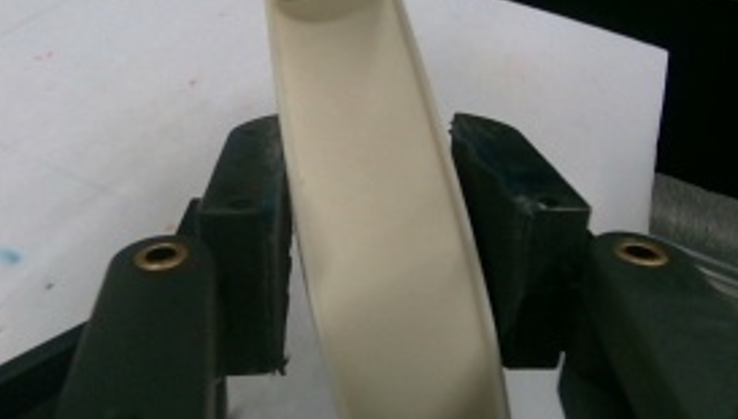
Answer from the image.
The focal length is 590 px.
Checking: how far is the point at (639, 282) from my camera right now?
0.075 m
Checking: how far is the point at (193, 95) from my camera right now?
0.295 m
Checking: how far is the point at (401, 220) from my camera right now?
0.086 m
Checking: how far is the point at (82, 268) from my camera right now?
0.214 m
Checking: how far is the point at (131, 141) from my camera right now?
0.264 m
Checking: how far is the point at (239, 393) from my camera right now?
0.190 m
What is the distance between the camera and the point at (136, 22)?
0.336 m
